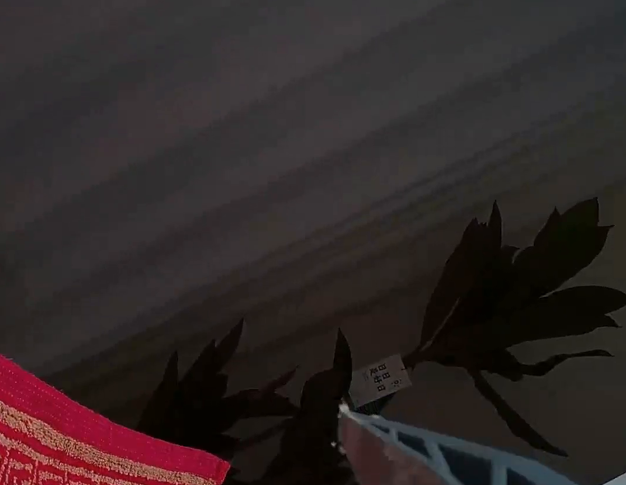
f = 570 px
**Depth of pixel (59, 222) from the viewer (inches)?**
35.9 in

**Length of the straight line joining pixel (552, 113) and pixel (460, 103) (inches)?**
10.7 in

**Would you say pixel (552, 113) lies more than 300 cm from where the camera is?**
no

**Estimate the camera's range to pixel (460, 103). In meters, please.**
1.111 m

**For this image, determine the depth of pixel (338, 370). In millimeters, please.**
1152 mm

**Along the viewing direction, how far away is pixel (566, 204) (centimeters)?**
157.5 cm

